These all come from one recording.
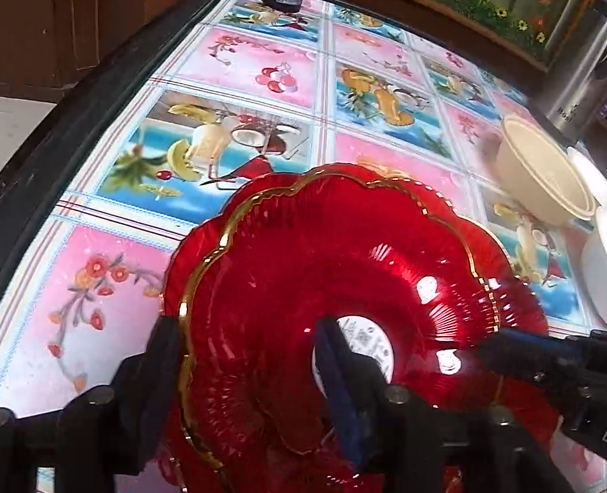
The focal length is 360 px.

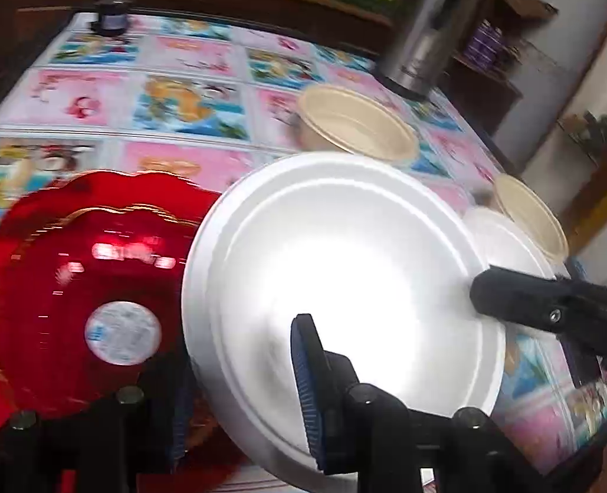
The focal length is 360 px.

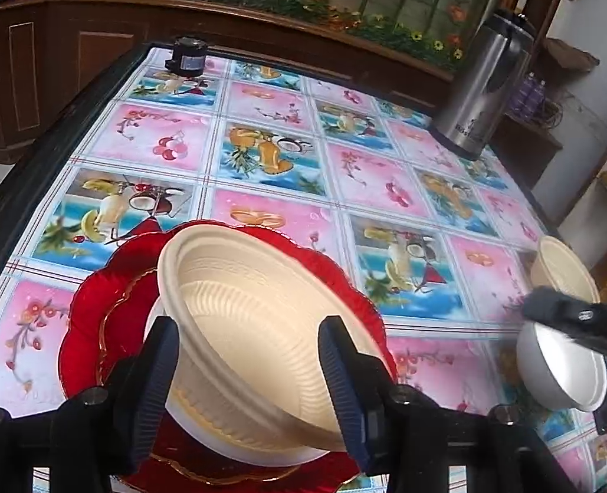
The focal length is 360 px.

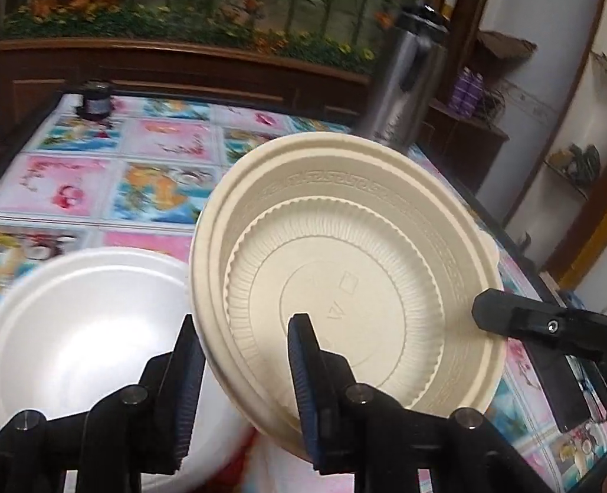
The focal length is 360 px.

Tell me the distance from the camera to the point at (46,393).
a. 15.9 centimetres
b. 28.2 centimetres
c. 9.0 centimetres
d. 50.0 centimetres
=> a. 15.9 centimetres
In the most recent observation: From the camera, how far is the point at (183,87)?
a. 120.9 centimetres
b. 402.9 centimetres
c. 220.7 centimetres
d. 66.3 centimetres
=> a. 120.9 centimetres
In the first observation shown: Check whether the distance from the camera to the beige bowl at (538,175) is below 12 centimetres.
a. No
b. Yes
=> a. No
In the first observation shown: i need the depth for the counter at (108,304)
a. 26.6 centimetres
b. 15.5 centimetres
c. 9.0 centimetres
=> b. 15.5 centimetres
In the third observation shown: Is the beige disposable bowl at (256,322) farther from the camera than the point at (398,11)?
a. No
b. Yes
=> a. No
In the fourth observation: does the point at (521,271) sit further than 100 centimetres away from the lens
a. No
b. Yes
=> a. No
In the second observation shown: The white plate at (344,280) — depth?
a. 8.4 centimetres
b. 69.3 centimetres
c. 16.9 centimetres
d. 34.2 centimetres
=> c. 16.9 centimetres
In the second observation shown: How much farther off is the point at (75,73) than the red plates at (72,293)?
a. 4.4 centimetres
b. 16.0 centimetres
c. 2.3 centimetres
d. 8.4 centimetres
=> b. 16.0 centimetres
